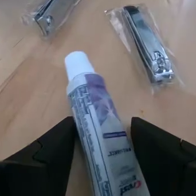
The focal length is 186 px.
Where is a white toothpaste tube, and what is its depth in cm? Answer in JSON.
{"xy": [94, 109], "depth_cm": 9.6}
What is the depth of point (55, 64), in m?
0.130
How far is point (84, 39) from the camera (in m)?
0.141
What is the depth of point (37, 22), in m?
0.142
